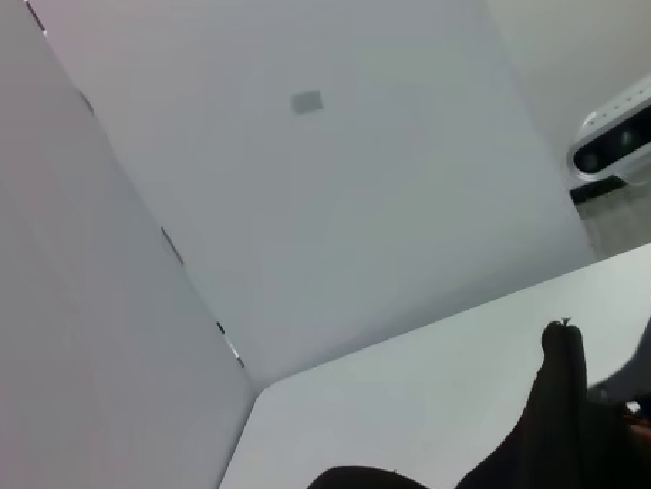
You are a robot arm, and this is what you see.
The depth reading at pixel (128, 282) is 84.9 cm.
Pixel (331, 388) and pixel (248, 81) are 32.6 cm apart.
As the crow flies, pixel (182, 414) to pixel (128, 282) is 14.0 cm.
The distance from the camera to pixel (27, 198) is 74.4 cm.
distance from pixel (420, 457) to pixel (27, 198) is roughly 39.2 cm
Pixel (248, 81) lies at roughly 87.1 cm from the camera.
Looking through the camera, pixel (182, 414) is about 85.7 cm away.
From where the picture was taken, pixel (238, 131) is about 89.3 cm away.
